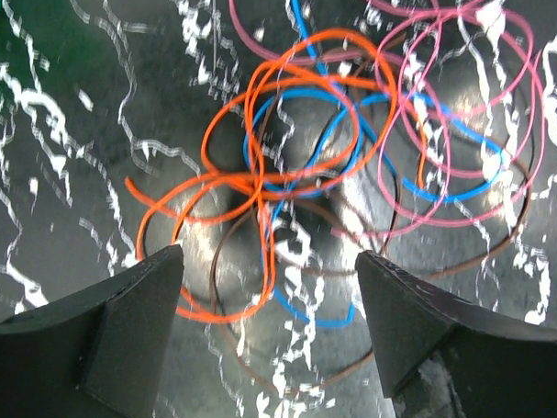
What distance separates the surface at [300, 140] from the camera?
Answer: Roughly 199mm.
Is it the surface at [225, 372] or the surface at [105, 5] that's closer to the camera?
Answer: The surface at [105, 5].
How far away does the surface at [116, 242] sit from the point where this was shot?
Answer: Roughly 211mm.
From the camera, how far is the surface at [5, 122]?
Answer: Roughly 199mm.
What's the depth of the surface at [537, 50] in this frame?
Answer: Roughly 190mm.
What's the camera's distance to the surface at [540, 318]?
Answer: Roughly 218mm.
